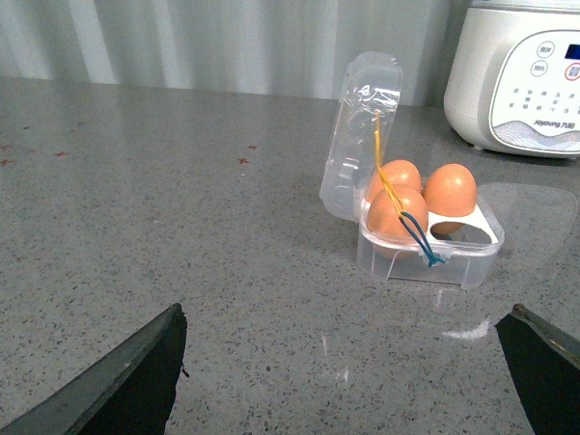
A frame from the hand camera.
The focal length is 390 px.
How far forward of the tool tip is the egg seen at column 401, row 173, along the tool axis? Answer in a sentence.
The fingertips would draw even with the egg seen at column 401, row 173 after a forward move of 193 mm.

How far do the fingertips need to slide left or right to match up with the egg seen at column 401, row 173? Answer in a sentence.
The side-to-side move that centers the gripper on the egg seen at column 401, row 173 is 61 mm to the right.

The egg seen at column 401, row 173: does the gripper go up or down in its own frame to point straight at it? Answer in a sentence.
In the gripper's frame, the vertical direction toward the egg seen at column 401, row 173 is down.

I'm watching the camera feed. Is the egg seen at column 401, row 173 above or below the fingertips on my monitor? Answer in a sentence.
In the picture, the egg seen at column 401, row 173 is above the fingertips.

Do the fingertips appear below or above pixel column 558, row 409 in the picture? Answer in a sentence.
The fingertips appear above pixel column 558, row 409 in the picture.

